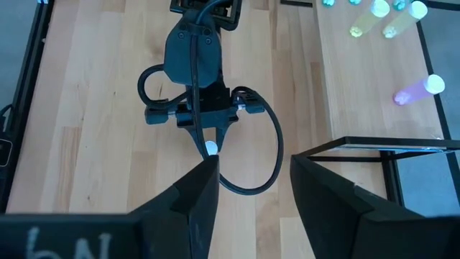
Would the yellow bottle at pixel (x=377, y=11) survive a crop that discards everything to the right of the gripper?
no
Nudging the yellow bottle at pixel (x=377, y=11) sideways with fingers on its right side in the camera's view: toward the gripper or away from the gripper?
toward the gripper
